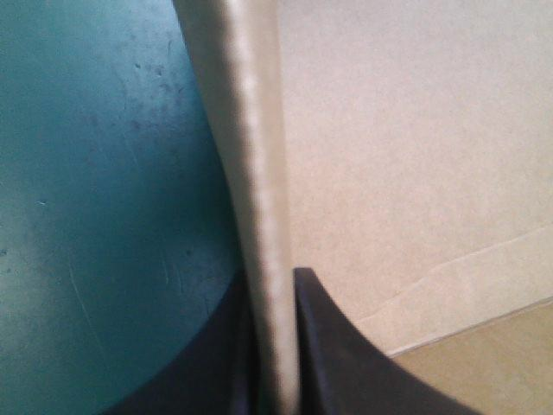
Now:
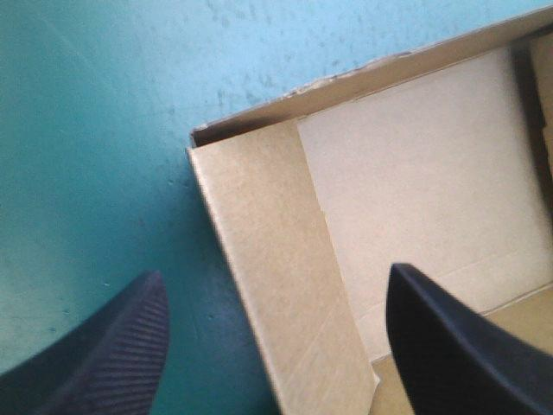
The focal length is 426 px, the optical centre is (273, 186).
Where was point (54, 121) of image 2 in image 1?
out of view
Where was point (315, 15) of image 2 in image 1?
out of view
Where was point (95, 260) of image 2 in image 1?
[28, 170]
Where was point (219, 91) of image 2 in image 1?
out of view
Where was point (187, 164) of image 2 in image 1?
[161, 44]
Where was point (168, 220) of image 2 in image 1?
[131, 122]
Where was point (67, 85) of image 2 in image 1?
out of view
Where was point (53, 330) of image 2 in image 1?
out of view
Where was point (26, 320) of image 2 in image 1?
out of view
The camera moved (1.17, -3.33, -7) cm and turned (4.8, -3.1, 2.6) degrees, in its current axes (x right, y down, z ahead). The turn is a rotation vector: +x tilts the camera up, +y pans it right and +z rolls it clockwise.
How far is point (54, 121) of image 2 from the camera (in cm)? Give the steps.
Match in image 1: out of view, so can't triangulate
Depth by eye: about 26.8 cm
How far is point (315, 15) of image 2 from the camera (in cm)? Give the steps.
Match in image 1: out of view, so can't triangulate
Depth by eye: about 28.9 cm
